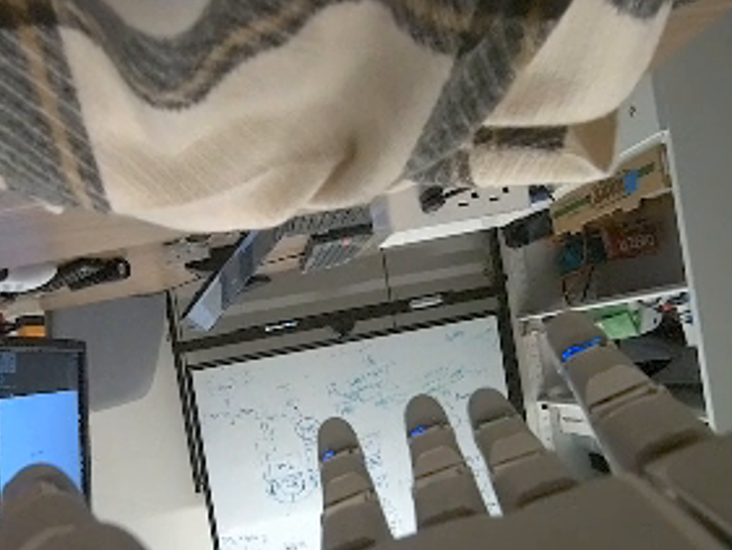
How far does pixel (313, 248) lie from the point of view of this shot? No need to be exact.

Maybe 44 inches.

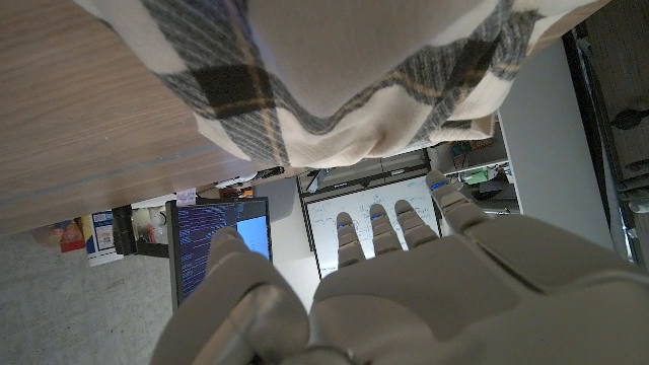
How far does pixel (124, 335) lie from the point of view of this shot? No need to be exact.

Maybe 45 inches.

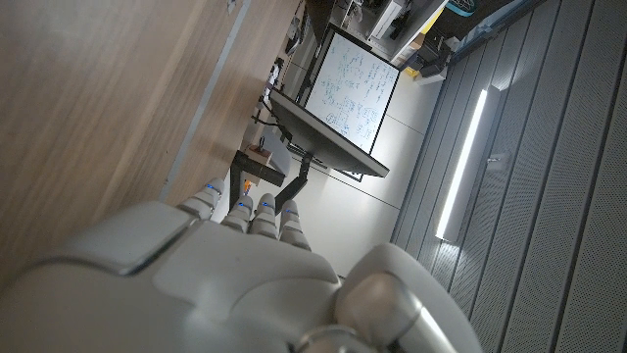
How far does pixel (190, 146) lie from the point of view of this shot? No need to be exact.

Maybe 10 inches.

